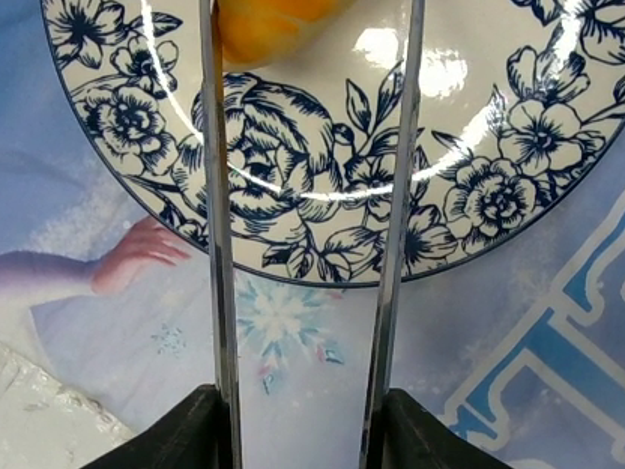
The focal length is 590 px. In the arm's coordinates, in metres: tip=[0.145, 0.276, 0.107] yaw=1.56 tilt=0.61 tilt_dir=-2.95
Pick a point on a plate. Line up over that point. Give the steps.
Plate: pixel (543, 47)
Spot straight below the gripper: (338, 303)
Gap right in the image ≈ 0.072 m
Gap up in the image ≈ 0.096 m
Image right, in the arm's axes = (cos(yaw), sin(yaw)) = (cos(1.56), sin(1.56)) = (0.011, 1.000)
Image up, in the arm's axes = (-sin(yaw), cos(yaw)) = (-1.000, 0.011)
Move = gap right · image right + gap up · image up = 0.072 · (0.011, 1.000) + 0.096 · (-1.000, 0.011) = (-0.095, 0.073) m
New position = tip + move = (0.145, 0.276) + (-0.095, 0.073) = (0.050, 0.349) m
Distance to move = √((-0.095)² + 0.073²) = 0.120 m
Lined up before moving (within 0.02 m)? 0.120 ≥ 0.02, so no
